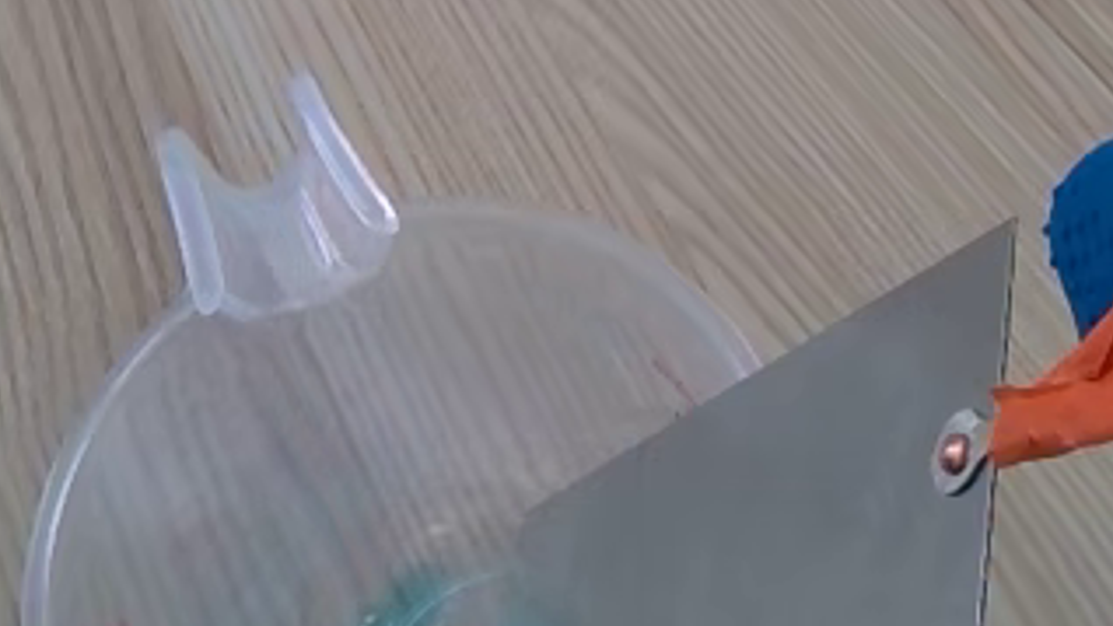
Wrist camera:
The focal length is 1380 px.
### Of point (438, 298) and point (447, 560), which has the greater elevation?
Point (438, 298)

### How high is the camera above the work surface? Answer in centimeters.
24.7 cm

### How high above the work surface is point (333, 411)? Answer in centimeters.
5.5 cm

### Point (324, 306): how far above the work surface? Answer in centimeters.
7.5 cm

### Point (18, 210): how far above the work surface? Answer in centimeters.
0.0 cm

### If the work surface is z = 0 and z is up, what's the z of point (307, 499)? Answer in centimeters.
4.6 cm

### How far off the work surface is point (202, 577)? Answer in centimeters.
6.3 cm

